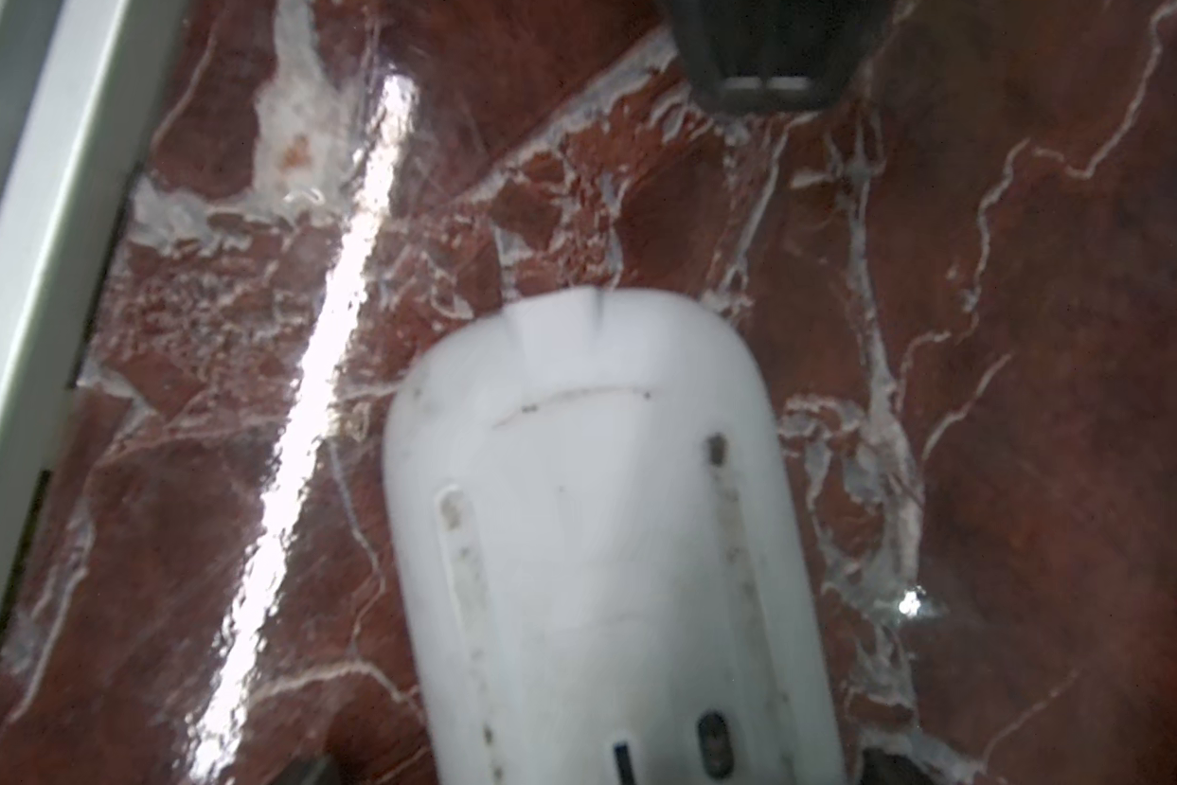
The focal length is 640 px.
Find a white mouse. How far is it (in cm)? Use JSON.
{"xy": [618, 533], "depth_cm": 7.8}
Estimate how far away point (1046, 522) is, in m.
0.112
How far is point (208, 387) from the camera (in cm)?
9.9
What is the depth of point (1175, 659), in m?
0.114
